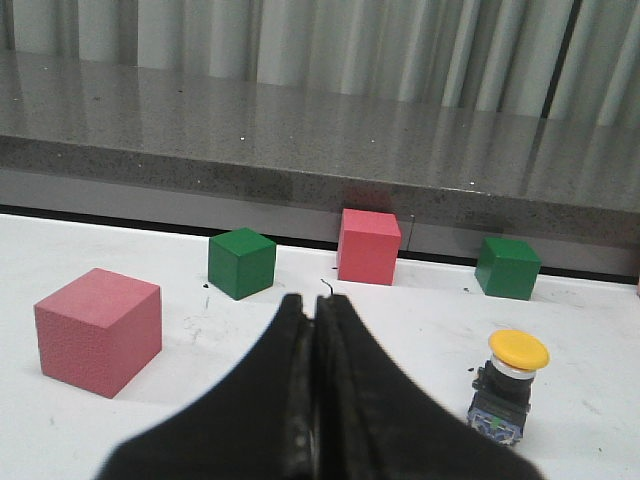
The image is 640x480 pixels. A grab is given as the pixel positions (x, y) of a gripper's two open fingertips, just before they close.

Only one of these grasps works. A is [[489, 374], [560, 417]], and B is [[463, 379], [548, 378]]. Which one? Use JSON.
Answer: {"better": "B", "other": "finger_hits_object"}

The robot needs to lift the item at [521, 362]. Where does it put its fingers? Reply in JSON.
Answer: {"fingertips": [[463, 365], [554, 404]]}

